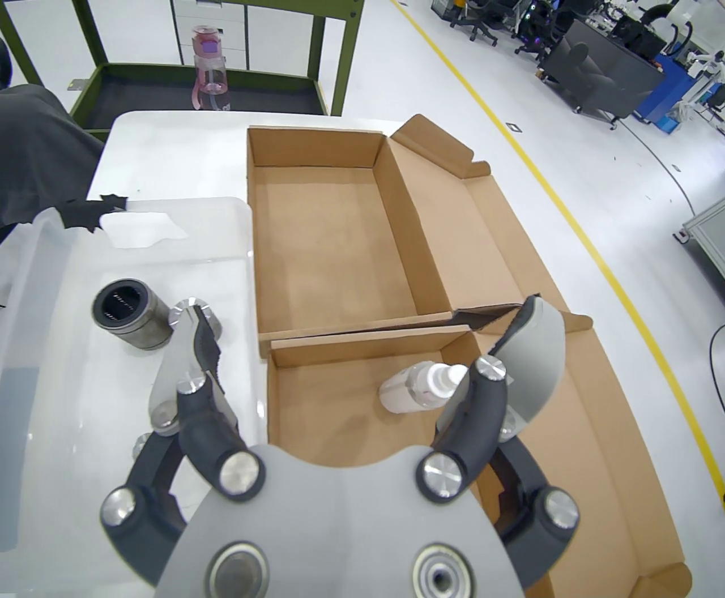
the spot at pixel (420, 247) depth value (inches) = 14.0
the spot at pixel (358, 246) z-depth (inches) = 15.8
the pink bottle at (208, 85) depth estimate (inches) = 27.2
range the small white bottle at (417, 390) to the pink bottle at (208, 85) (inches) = 35.5
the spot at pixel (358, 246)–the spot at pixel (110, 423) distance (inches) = 13.7
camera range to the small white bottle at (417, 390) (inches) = 8.7
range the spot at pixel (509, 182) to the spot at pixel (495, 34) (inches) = 127.3
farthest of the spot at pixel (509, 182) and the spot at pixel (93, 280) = spot at pixel (509, 182)
